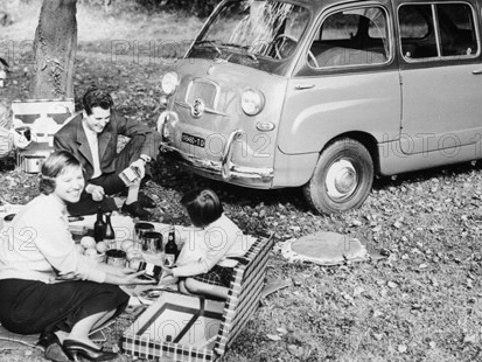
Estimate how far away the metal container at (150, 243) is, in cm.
610.2
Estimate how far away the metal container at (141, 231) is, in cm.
637.9
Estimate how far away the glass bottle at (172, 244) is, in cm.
603.1
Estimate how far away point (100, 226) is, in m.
6.184
